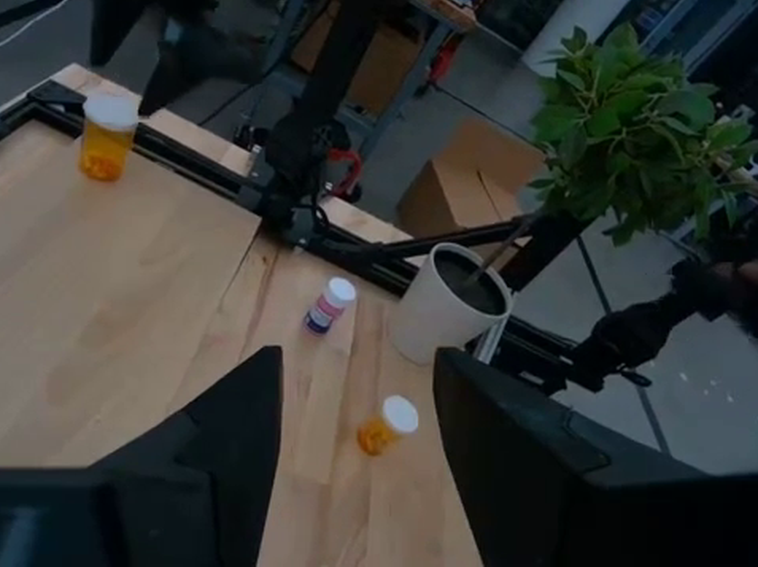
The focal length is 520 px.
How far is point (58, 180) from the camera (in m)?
0.45
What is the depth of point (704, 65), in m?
0.56
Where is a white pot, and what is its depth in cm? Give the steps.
Position in the image: (434, 321)
Endpoints: (419, 271), (467, 340)
Span in the image = sqrt((467 - 419)^2 + (340 - 271)^2) = 84 px
Real span: about 11.4 cm
Depth = focal length * real span / span in the image = 520 * 11.4 / 84 = 70.6 cm
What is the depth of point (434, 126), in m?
3.99
